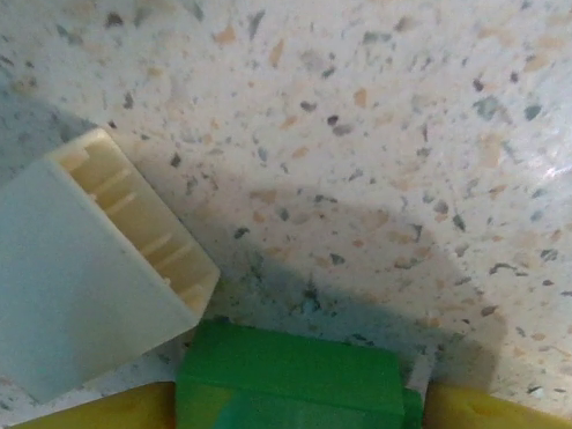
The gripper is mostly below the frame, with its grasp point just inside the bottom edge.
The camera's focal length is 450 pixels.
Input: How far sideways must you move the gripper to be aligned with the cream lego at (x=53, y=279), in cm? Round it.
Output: 4 cm to the left
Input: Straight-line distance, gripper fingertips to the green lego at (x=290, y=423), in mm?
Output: about 18 mm
